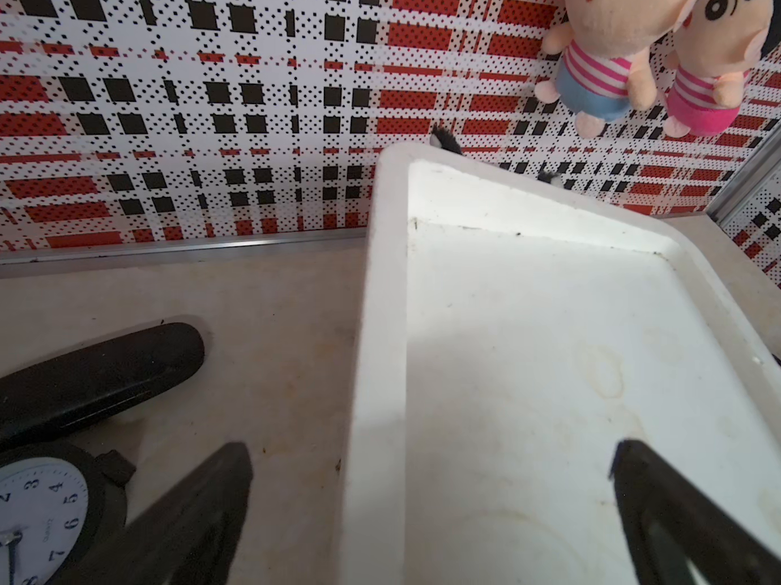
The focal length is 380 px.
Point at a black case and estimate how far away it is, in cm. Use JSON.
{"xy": [94, 382], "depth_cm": 29.5}
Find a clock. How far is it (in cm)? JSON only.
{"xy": [15, 521], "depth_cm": 23.8}
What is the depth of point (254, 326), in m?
0.389
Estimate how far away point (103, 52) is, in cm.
31.2
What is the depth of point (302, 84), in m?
0.384
